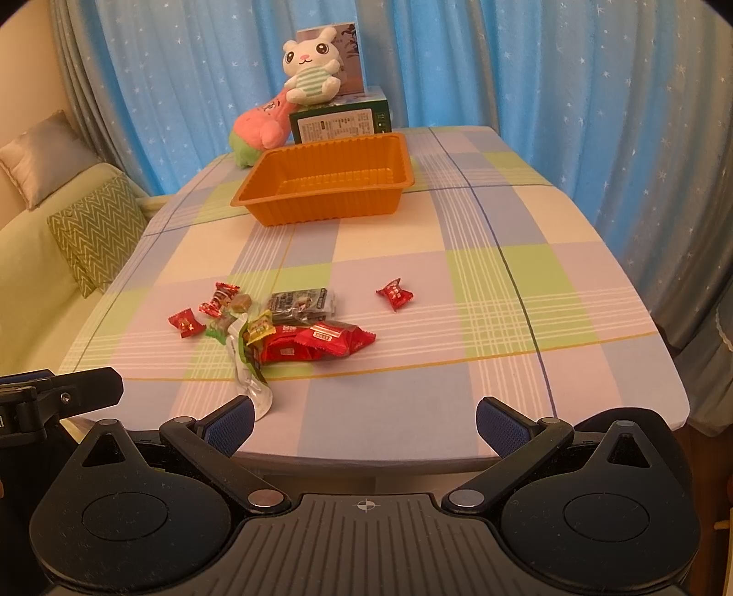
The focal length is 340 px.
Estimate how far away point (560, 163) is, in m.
0.822
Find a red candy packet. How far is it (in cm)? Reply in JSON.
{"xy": [337, 338], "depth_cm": 29.6}
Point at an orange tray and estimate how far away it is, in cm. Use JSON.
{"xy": [355, 176], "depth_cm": 60.3}
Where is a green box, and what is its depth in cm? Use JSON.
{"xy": [355, 114], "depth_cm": 60.9}
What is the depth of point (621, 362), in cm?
27.3
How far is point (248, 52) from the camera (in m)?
0.789
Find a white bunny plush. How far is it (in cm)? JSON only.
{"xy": [311, 63], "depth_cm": 56.1}
